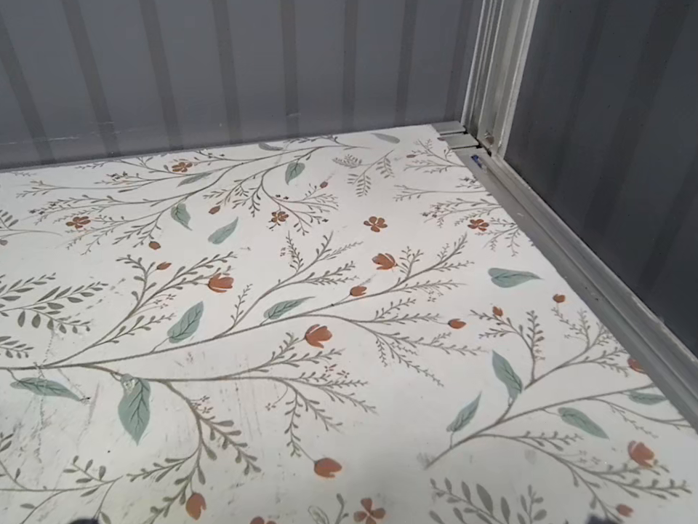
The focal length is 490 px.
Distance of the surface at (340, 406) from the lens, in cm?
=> 24.3 centimetres
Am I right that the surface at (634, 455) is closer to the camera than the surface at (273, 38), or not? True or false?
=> true
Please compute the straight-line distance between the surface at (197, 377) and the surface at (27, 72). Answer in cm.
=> 31.0 centimetres
